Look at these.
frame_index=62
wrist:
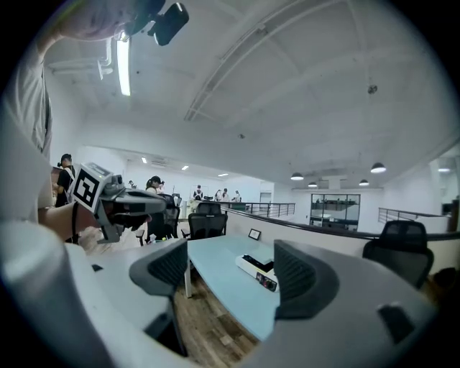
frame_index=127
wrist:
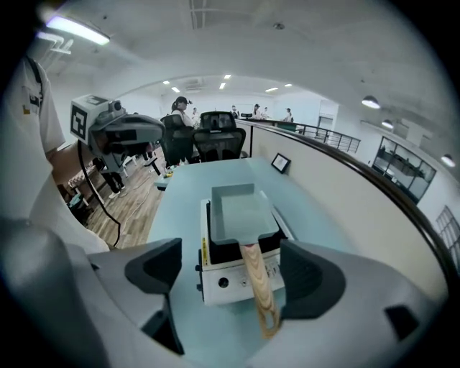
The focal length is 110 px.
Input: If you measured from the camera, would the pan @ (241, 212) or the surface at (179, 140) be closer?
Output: Should be the pan @ (241, 212).
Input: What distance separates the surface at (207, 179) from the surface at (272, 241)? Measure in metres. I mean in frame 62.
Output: ~5.44 m
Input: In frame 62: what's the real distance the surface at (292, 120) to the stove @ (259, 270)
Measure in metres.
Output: 3.71 m
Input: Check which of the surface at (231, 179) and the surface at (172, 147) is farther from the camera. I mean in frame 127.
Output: The surface at (172, 147) is further.
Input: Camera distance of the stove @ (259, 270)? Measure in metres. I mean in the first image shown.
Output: Looks like 0.55 m.
